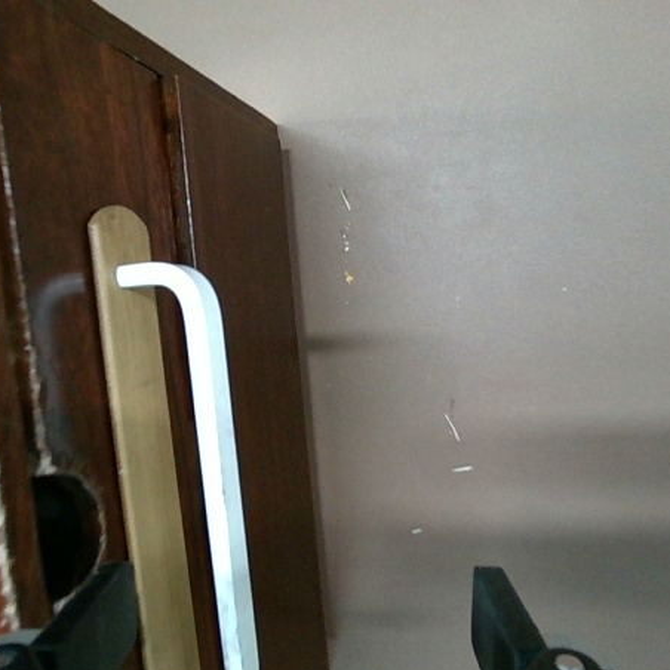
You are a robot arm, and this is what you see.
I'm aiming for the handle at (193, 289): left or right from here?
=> Left.
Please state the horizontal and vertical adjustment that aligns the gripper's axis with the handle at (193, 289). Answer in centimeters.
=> Left by 3.7 centimeters and up by 8.3 centimeters.
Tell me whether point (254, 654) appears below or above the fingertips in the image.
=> Below.
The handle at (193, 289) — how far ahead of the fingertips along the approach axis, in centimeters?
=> ~2.9 centimeters.
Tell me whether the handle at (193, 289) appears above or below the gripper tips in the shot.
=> Above.
